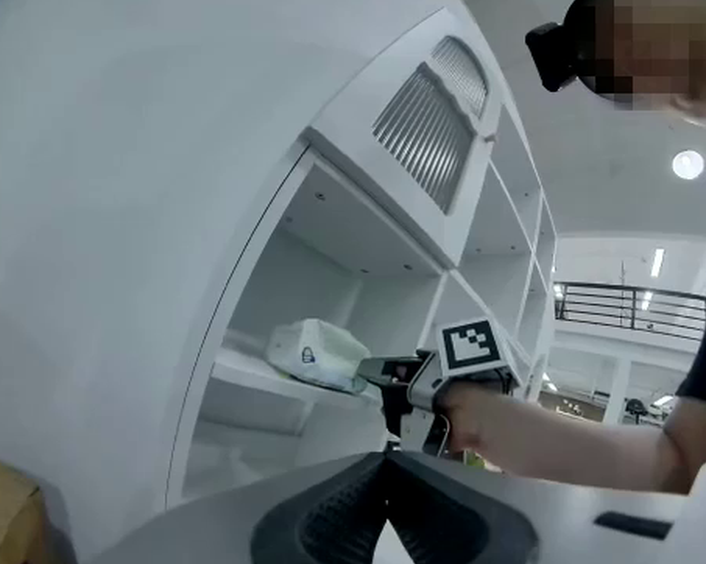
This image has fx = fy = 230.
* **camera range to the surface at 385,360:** 27 centimeters
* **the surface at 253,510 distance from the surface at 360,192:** 30 centimeters
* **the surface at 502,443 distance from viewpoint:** 15 centimeters
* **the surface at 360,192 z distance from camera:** 29 centimeters
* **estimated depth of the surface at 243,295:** 43 centimeters
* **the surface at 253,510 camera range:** 5 centimeters
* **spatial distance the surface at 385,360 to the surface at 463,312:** 35 centimeters
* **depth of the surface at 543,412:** 15 centimeters
